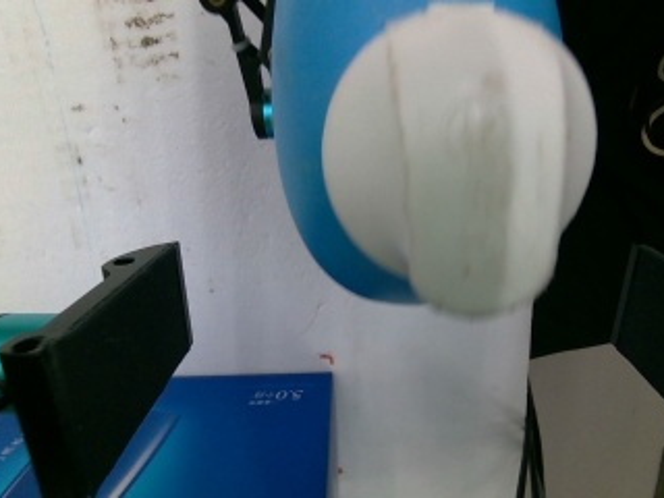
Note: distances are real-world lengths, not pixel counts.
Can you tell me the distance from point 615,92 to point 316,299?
0.305 m

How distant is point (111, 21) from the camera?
0.894ft

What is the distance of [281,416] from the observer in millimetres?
275

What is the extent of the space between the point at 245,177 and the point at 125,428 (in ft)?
0.752

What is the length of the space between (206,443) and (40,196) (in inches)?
7.47

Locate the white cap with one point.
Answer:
[461, 173]

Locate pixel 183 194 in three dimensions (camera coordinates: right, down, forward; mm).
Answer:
(-95, -35, 296)

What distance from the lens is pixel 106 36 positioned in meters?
0.275

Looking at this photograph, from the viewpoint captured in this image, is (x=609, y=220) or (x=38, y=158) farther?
(x=609, y=220)

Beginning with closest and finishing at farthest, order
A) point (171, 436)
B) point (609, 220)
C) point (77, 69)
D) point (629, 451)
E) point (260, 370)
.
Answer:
point (171, 436) < point (77, 69) < point (260, 370) < point (609, 220) < point (629, 451)

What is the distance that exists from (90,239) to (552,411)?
3.635 feet

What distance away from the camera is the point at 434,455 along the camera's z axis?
340 millimetres

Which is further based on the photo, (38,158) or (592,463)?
(592,463)

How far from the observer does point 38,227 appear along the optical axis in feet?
1.000

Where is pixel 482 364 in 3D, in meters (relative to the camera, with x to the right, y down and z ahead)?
(0.110, 0.084, 0.321)

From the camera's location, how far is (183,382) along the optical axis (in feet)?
1.040

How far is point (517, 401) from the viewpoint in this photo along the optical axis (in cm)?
32.8

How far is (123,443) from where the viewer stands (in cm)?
7.7
